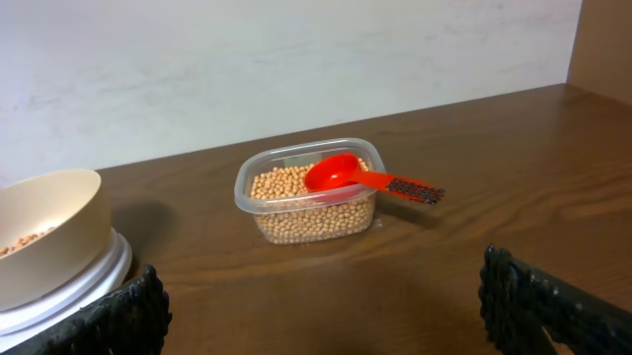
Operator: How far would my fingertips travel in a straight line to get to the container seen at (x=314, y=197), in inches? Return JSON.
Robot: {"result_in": 8.2}
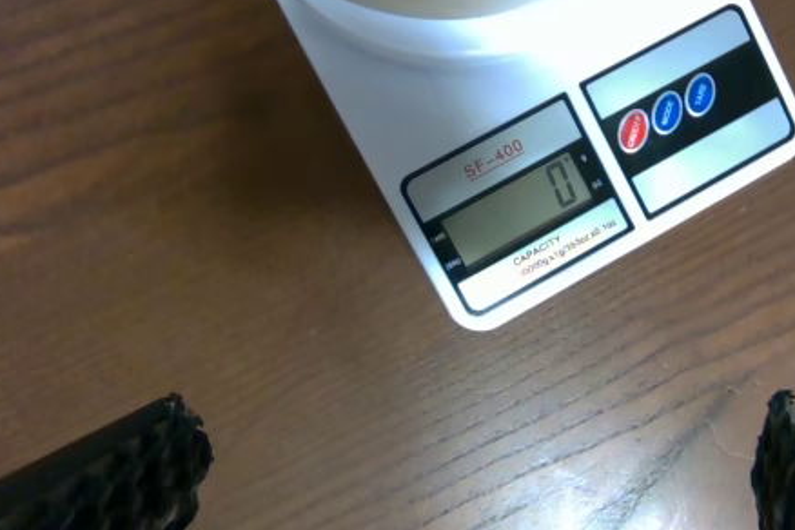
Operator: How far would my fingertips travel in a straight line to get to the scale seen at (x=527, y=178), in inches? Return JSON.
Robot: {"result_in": 5.0}
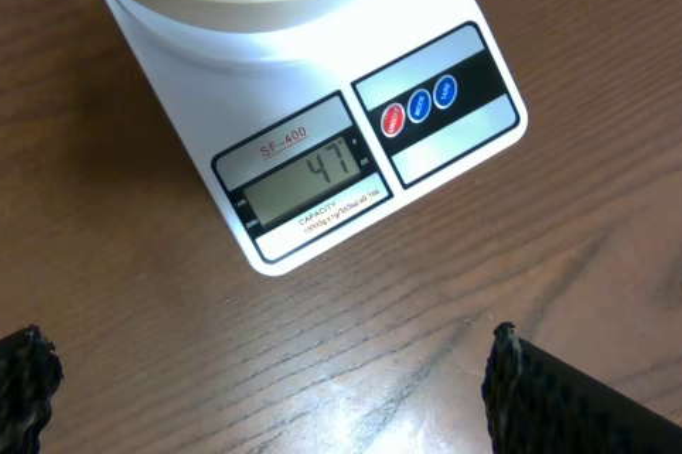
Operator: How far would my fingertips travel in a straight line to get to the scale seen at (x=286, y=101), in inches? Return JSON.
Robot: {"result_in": 5.6}
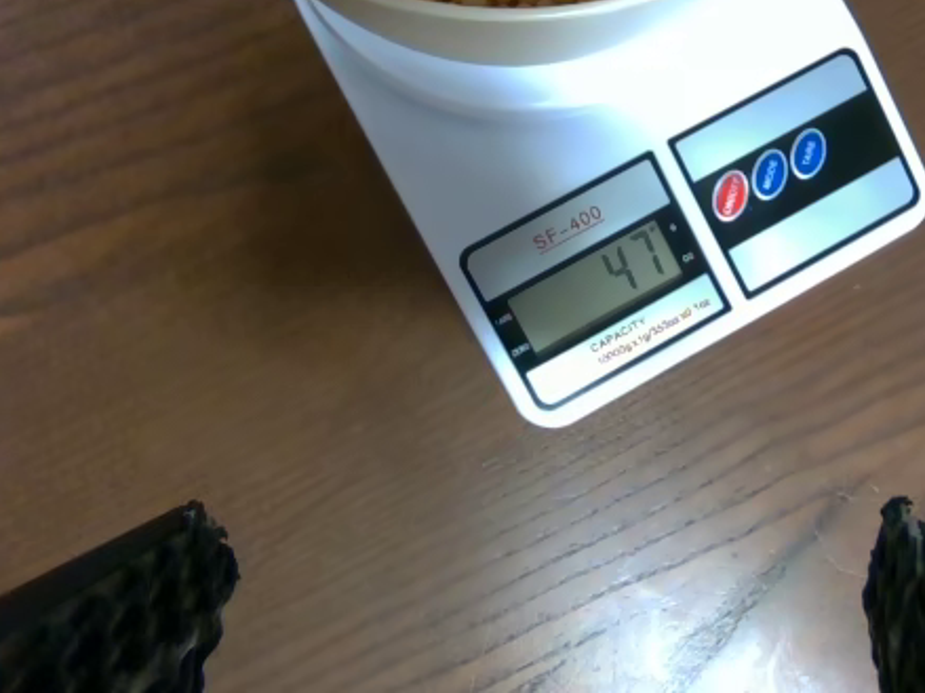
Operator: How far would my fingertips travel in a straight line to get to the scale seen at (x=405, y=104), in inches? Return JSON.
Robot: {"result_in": 6.2}
